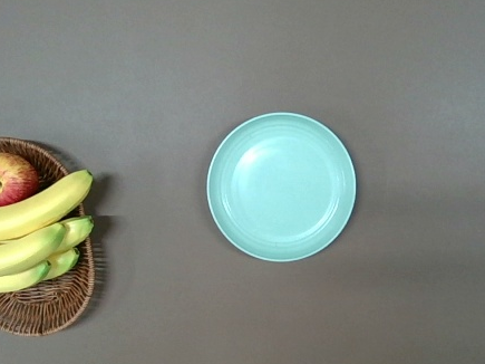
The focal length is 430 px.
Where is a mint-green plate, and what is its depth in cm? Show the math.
Position in the image: (280, 175)
Edges: (207, 187), (355, 187)
Size in the image = 355 − 207 = 148 px
Real size ≈ 19.8 cm
Distance from the camera = focal length × real size / size in the image = 430 × 19.8 / 148 = 57.5 cm
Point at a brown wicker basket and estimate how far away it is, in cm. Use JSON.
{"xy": [42, 309], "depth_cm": 62.6}
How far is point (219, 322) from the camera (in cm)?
64.0
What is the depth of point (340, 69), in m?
0.57
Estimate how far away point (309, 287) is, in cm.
62.8
